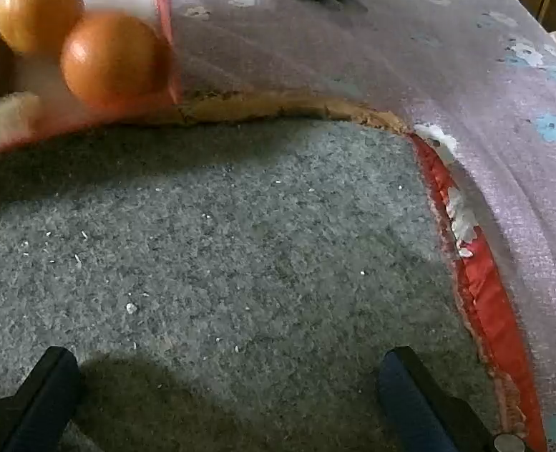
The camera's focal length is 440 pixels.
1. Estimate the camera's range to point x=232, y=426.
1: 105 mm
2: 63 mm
1
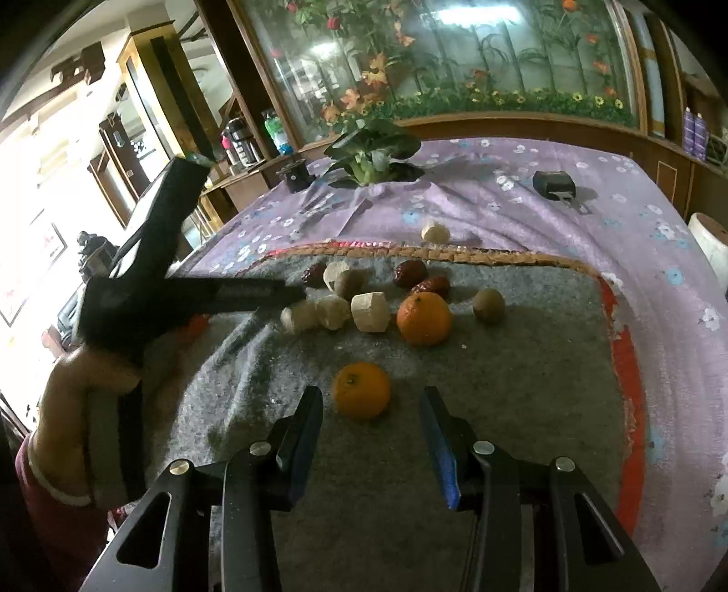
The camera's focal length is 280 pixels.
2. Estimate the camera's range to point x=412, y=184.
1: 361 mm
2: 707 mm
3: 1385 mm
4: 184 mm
1
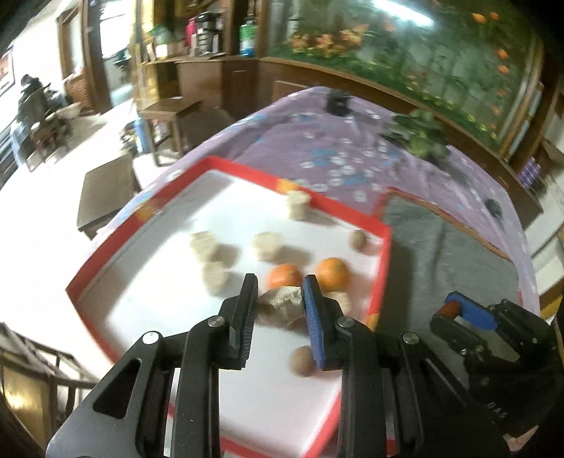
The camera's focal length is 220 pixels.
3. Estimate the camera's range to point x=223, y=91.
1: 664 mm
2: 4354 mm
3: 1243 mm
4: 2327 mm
3
